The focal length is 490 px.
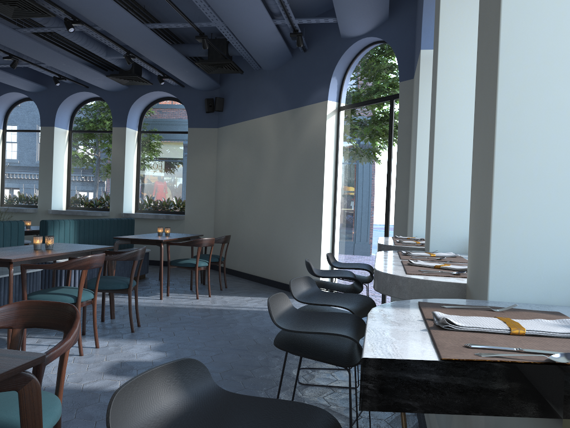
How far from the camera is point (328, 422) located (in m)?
1.11

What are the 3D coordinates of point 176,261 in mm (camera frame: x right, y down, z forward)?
(-1423, 623, 6457)

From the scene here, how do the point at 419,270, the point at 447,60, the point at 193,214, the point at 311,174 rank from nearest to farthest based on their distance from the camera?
1. the point at 419,270
2. the point at 447,60
3. the point at 311,174
4. the point at 193,214

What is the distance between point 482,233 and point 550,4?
0.61 metres

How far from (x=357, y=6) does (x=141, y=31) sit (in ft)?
9.42

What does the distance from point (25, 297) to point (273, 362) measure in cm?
197

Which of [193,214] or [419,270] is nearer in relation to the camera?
[419,270]

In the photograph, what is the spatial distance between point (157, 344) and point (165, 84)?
655 cm

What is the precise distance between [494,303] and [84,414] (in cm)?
246

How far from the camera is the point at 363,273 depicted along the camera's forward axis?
6.25 m

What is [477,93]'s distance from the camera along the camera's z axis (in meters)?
1.54

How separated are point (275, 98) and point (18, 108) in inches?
254

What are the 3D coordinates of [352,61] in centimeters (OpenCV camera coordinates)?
(89, -200, 650)

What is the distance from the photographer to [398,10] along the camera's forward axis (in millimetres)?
5588

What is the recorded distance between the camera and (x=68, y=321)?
2.01 meters

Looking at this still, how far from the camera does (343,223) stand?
6.59m

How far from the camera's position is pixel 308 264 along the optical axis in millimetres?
3470

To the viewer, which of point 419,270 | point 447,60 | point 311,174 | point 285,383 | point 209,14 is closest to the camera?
point 419,270

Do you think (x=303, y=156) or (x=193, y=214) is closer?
(x=303, y=156)

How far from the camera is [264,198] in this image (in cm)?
788

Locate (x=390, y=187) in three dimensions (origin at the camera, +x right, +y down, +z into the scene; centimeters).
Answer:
(126, -32, 589)

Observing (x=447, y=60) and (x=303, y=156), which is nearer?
(x=447, y=60)

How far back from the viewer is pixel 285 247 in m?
7.35
